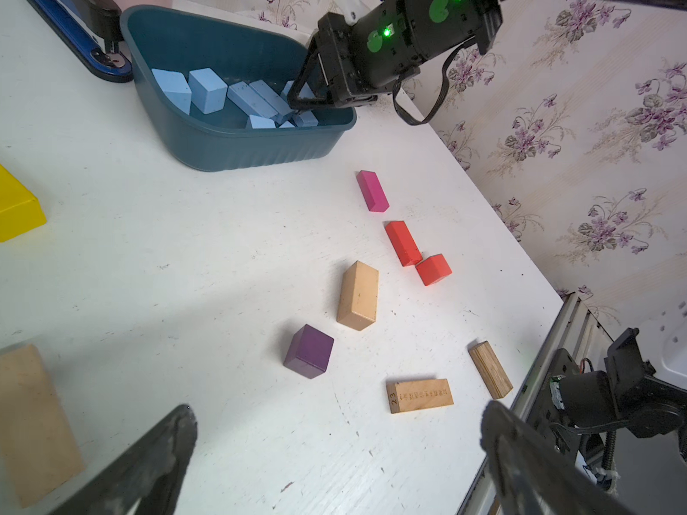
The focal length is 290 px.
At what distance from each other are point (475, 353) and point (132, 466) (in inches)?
14.97

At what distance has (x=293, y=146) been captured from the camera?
0.338 metres

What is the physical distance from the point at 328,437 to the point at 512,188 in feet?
2.177

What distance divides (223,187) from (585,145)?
2.229ft

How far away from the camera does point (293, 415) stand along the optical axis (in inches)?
9.33

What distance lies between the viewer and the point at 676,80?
47.9cm

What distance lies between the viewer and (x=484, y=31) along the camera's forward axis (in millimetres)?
210

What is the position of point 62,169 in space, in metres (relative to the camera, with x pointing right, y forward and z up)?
(-0.231, 0.234, 0.068)

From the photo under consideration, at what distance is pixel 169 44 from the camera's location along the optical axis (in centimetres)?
31.3

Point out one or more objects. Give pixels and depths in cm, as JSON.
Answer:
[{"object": "red cube", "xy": [433, 268], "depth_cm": 38.4}, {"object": "red bar", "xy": [402, 242], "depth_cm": 39.3}, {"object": "dark purple cube", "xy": [308, 352], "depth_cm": 23.8}, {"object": "magenta bar", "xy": [372, 191], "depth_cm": 41.5}, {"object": "pale plain-wood bar", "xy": [359, 293], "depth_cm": 29.3}, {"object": "dark-grained wooden bar", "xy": [490, 369], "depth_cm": 36.2}]

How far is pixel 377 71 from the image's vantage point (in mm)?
261

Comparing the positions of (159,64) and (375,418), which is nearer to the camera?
(375,418)

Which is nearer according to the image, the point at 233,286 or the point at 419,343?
the point at 233,286

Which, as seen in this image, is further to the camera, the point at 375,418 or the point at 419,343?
the point at 419,343

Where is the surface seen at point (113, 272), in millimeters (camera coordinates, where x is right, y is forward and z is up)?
(-175, 218, -11)

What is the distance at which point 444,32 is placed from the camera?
22.1 centimetres

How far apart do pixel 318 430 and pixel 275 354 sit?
6.9 cm

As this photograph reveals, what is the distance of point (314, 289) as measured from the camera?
30.2 cm
